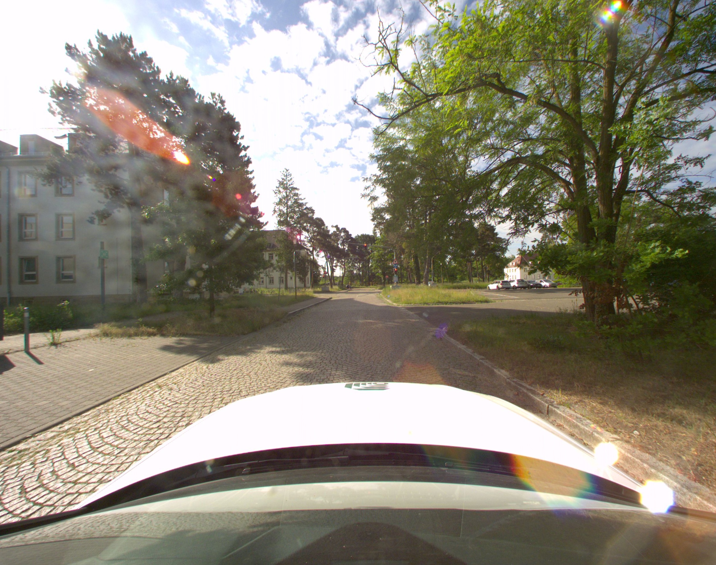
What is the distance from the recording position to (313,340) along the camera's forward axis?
7.32 m

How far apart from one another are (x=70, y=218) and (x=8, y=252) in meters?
4.75

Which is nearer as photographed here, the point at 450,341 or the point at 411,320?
the point at 450,341

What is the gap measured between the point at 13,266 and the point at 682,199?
39.1 m

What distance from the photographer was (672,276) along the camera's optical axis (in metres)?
5.23

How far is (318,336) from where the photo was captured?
787 centimetres

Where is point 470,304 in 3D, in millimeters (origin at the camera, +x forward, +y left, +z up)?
(16845, -6776, -1493)

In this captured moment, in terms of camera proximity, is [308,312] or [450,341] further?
[308,312]

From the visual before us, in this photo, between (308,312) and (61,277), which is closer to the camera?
(308,312)

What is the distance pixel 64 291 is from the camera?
71.0 feet

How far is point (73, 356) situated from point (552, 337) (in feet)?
34.7

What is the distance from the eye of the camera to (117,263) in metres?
21.6

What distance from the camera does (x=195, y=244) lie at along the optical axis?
1122cm

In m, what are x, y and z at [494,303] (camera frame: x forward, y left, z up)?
(17.59, -8.63, -1.45)

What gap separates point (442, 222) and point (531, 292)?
74.5 ft

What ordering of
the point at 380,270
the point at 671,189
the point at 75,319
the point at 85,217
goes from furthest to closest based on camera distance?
the point at 380,270, the point at 85,217, the point at 75,319, the point at 671,189

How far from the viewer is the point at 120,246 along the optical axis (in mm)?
21701

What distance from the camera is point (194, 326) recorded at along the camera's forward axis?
31.5ft

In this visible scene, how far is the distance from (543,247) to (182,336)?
10.2 m

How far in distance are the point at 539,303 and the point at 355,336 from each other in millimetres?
14163

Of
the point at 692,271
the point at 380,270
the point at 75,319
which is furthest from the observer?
the point at 380,270

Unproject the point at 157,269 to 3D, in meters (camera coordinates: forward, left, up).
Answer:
(24.43, 18.73, 1.01)

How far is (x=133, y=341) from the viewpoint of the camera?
796 centimetres
